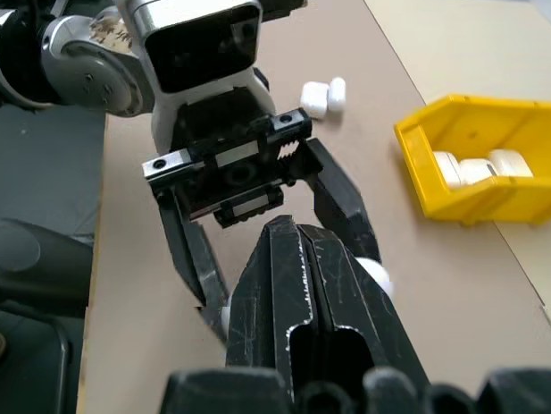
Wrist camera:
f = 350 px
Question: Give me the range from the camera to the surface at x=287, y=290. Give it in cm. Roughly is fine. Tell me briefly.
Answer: Along the camera's viewing axis, the surface at x=287, y=290 is 6 centimeters out.

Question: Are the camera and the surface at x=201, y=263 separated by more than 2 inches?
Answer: yes

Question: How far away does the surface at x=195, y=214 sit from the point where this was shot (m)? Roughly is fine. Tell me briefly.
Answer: From the lens, the surface at x=195, y=214 is about 0.16 meters away.

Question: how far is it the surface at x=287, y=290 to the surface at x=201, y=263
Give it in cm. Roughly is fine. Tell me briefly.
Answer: The estimated distance from the surface at x=201, y=263 to the surface at x=287, y=290 is 7 centimeters.

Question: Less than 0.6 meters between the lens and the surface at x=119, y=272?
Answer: yes

